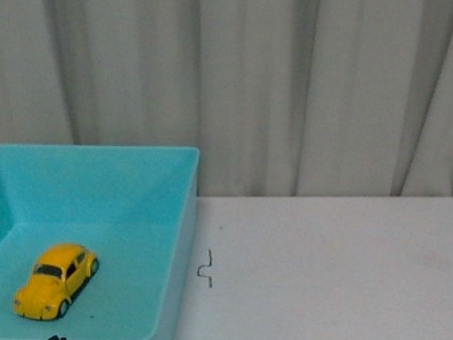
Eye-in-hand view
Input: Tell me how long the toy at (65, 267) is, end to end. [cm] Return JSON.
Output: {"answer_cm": 8.2}
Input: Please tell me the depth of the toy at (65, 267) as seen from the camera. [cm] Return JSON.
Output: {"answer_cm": 48.5}
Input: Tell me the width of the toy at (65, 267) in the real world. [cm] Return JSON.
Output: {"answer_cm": 4.5}
